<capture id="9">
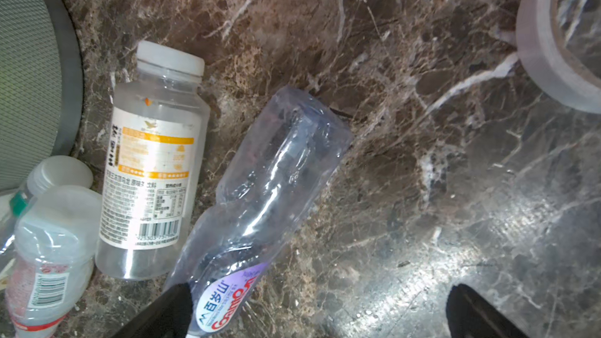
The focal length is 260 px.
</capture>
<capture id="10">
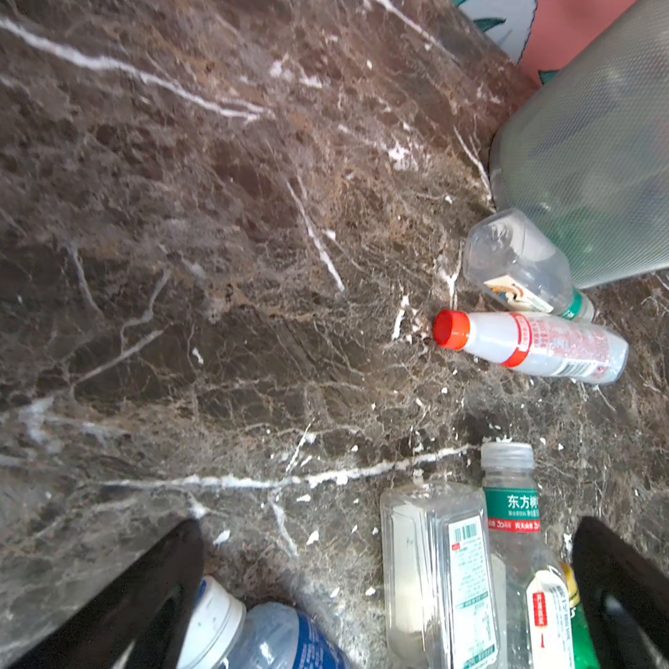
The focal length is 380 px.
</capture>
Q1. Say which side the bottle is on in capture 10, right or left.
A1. Right

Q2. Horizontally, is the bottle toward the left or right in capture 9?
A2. Left

